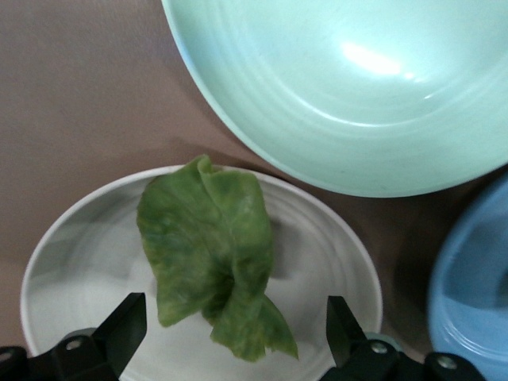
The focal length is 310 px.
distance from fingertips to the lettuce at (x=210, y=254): 35mm
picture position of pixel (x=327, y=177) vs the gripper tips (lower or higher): higher
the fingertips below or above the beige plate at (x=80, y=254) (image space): below
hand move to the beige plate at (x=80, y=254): 86mm left, 29mm up and 5mm forward
